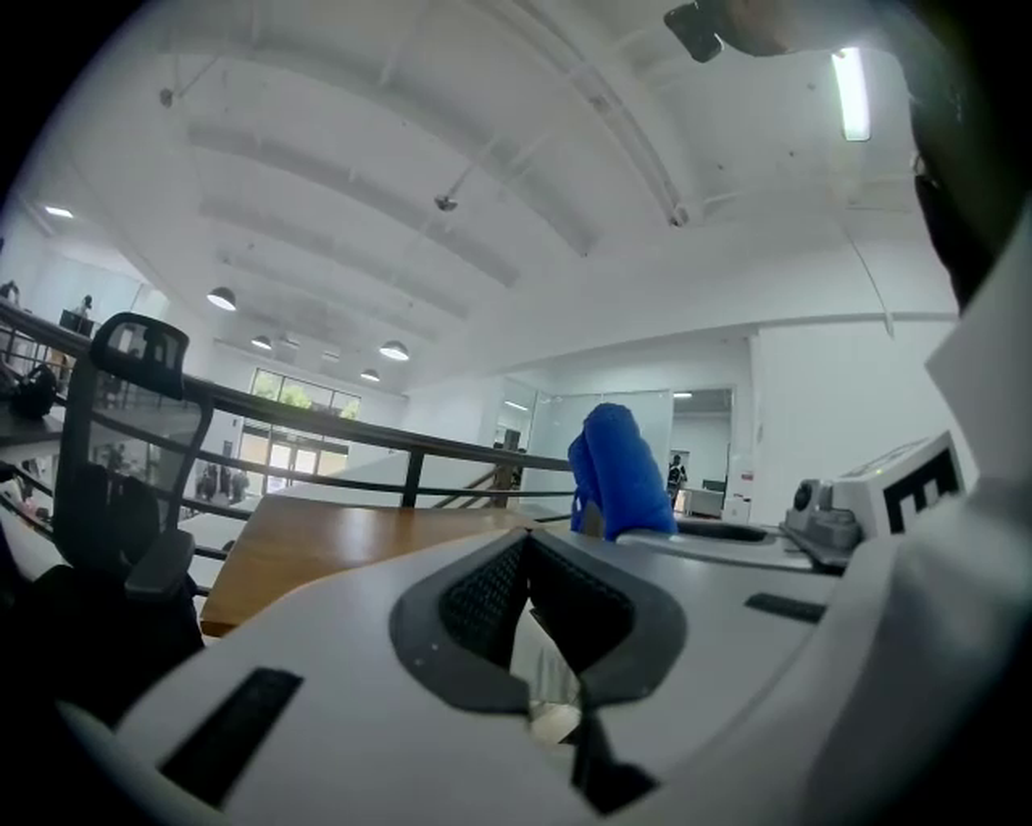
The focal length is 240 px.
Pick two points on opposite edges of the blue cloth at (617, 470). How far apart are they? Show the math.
Physical size ≈ 5.1 cm
Opposite edges: (574, 475), (657, 466)
Apparent size = √((657 - 574)² + (475 - 466)²) = 83 px
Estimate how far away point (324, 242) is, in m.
2.767
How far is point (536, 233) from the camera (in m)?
2.646
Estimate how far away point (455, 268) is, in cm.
343.2
